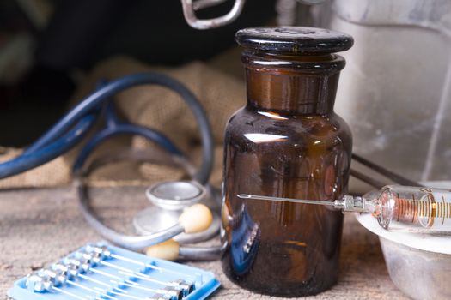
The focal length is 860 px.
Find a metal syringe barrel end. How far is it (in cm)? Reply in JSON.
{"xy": [351, 204], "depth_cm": 36.8}
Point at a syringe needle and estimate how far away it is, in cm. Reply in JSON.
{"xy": [286, 200], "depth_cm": 36.5}
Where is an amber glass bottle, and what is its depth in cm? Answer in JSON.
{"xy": [286, 161], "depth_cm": 36.4}
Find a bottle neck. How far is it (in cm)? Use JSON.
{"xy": [292, 82], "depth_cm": 36.4}
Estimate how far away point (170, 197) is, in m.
0.436
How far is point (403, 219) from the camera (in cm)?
36.4
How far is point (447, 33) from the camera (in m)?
0.431
